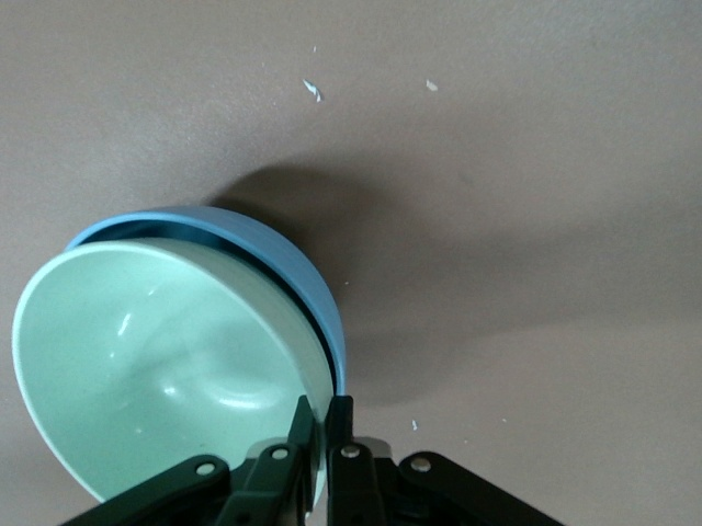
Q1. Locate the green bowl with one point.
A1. x=165, y=361

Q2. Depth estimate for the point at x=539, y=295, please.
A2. 7.6 in

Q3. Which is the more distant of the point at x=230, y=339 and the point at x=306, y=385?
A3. the point at x=230, y=339

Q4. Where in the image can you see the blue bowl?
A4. x=273, y=256

